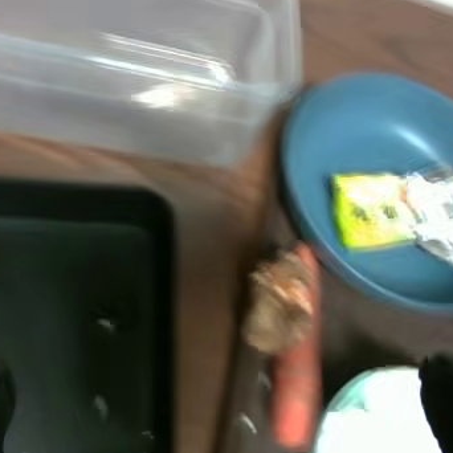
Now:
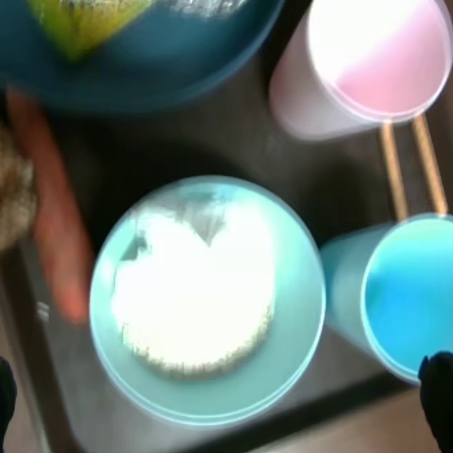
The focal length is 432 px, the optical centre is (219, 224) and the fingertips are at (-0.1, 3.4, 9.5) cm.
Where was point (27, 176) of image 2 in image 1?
[307, 309]
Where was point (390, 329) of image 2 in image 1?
out of view
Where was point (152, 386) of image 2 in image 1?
out of view
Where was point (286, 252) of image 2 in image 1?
out of view
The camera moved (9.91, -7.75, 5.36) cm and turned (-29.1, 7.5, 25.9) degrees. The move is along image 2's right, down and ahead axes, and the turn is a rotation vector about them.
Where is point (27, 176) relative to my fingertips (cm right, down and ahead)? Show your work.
In image 1: (307, 309)
Lens distortion: small
Corrected for the turn = (307, 309) rotated by (29.1, -7.5, -25.9) degrees = (231, 55)
Parallax in x = 231 - 27 = 204 px
Pixels from centre = 231 - 219 = 12 px
Depth = (focal length * move right - pixels from centre * move ahead) / parallax = (432 * 9.91 - 12 * 5.36) / 204 = (4281.12 - 64.32) / 204 = 4216.8 / 204 = 20.7 cm
Right of the camera = (x - centre x) * depth / focal length = (27 - 219) * 20.7 / 432 = -9.2 cm
Down from the camera = (y - centre y) * depth / focal length = (176 - 224) * 20.7 / 432 = -2.3 cm
Offset = (right, down, depth) - fingertips = (-9.2, -2.3, 20.7) - (-0.1, 3.4, 9.5) = (-9.1, -5.7, 11.2) cm
Between the fingers? no
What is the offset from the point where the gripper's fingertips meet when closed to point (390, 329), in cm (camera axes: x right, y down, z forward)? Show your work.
In image 1: out of view, so can't triangulate
Depth ~ 24.8 cm
Right of the camera = (x - centre x) * depth / focal length = (390 - 219) * 24.8 / 432 = 9.8 cm
Down from the camera = (y - centre y) * depth / focal length = (329 - 224) * 24.8 / 432 = 6.0 cm
Offset = (right, down, depth) - fingertips = (9.8, 6.0, 24.8) - (-0.1, 3.4, 9.5) = (9.9, 2.6, 15.3) cm
Between the fingers? no
